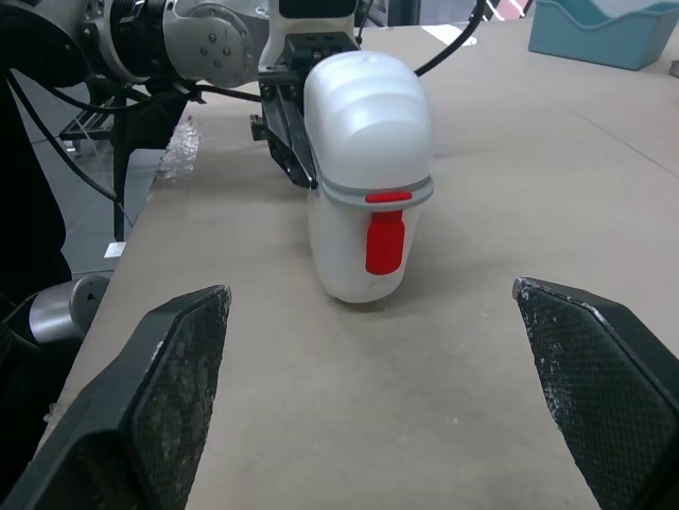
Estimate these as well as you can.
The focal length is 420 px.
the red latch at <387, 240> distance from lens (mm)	159
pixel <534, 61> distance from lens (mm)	544
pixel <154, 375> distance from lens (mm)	63
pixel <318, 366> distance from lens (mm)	174
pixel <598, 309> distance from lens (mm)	74
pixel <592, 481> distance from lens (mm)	72
